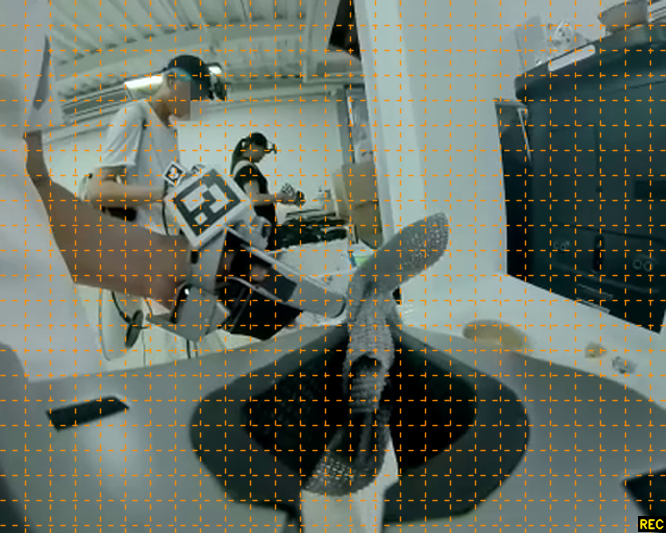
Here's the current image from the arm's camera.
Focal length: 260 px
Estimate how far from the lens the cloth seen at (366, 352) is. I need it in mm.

about 95 mm

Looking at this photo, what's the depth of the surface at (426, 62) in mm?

about 438 mm

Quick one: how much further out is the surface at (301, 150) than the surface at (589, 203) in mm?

about 2765 mm

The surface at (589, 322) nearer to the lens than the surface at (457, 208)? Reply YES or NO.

YES

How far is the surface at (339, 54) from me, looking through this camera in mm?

about 2377 mm

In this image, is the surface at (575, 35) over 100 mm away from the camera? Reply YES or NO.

YES

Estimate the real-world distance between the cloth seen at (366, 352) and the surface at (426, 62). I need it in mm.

about 615 mm

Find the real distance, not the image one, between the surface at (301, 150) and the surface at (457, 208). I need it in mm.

about 3080 mm

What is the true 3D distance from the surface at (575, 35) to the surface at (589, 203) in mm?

about 461 mm

